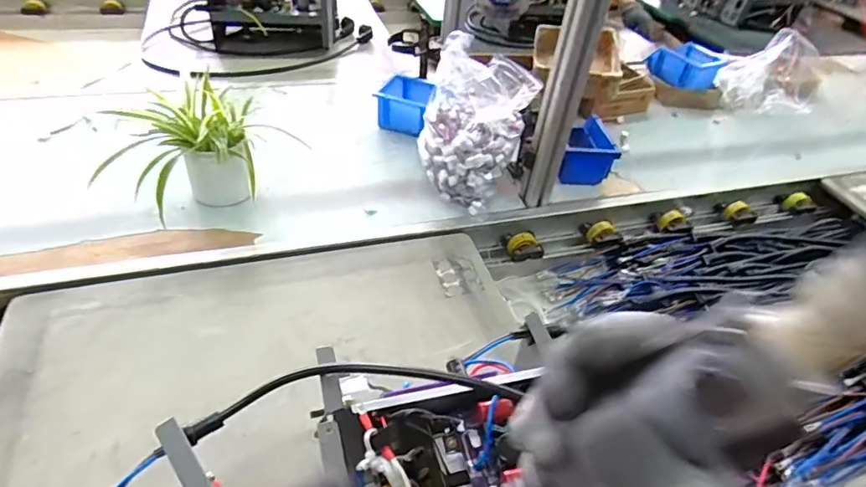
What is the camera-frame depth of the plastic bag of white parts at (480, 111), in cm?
80.8
